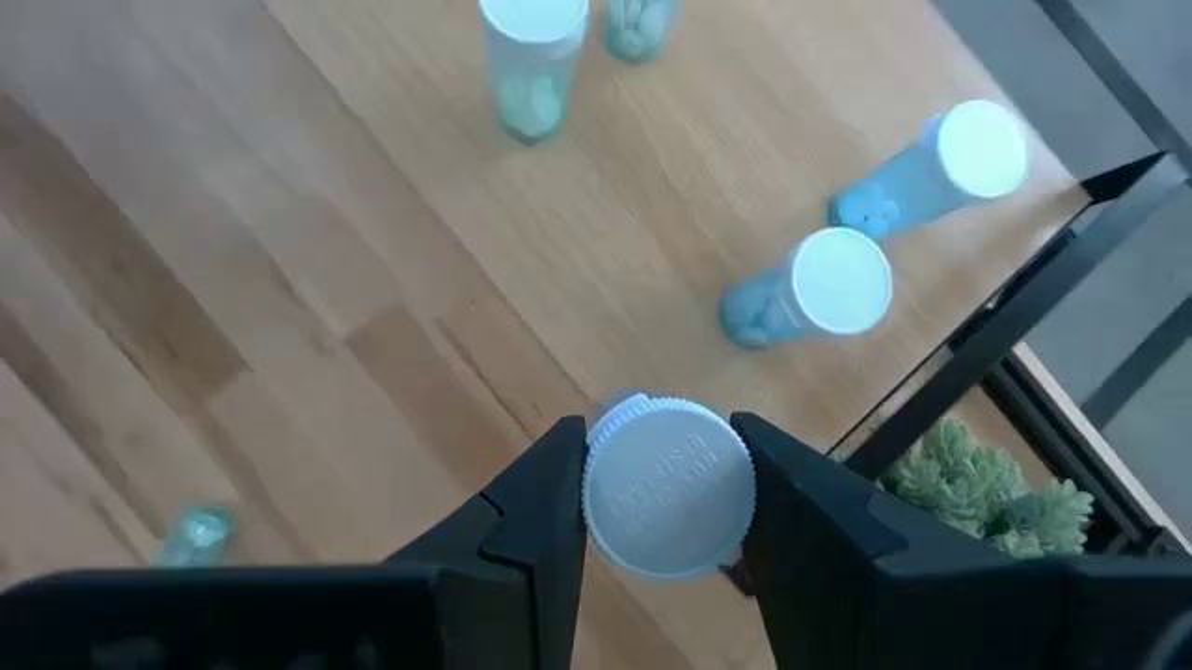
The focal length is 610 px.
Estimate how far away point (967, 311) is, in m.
0.219
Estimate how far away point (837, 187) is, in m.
0.216
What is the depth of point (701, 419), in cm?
9.1
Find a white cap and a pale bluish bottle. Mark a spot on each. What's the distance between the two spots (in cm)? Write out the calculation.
White cap: pixel (667, 473), depth ≈ 9.0 cm
Pale bluish bottle: pixel (961, 166), depth ≈ 15.2 cm
Gap across the image ≈ 10.3 cm
Depth gap = 15.2 − 9.0 = 6.2 cm
Total distance = √(gap across the image² + depth gap²) = √(10.3² + 6.2²) = 12.0 cm
